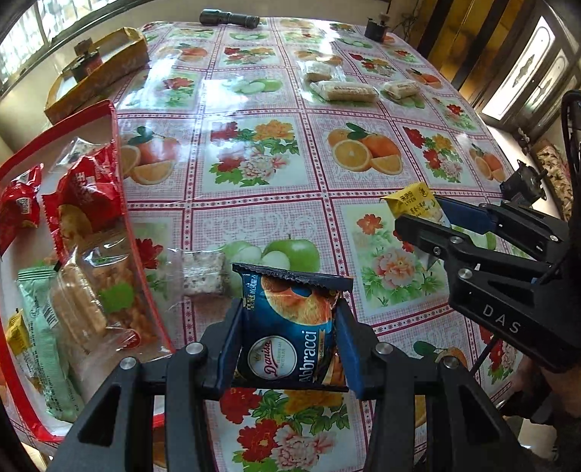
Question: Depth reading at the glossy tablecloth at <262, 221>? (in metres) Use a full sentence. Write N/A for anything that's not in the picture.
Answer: The glossy tablecloth at <262, 221> sits 0.191 metres from the camera.

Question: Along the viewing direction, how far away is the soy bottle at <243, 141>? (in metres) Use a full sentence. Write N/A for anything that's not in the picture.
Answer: N/A

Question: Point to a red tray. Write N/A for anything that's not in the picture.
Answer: <119, 168>

